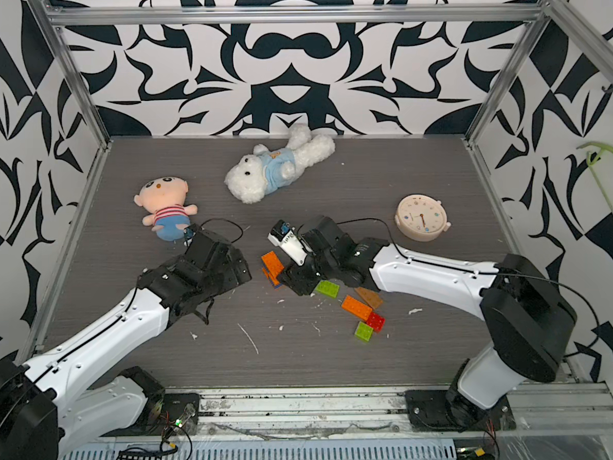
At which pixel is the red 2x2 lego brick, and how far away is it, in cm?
(377, 322), 85.1 cm
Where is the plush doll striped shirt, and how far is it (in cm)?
(165, 197), 98.2 cm
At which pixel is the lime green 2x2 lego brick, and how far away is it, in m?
(364, 332), 0.838 m
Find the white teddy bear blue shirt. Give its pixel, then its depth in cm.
(254, 175), 102.6 cm
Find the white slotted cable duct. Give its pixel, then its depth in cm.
(349, 450), 71.6 cm
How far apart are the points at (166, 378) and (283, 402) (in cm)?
24.3
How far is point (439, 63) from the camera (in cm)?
107.7
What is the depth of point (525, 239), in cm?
103.2
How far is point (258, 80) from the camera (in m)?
1.12
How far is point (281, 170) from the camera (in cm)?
99.6
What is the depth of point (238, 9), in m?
0.95
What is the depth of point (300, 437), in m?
0.73
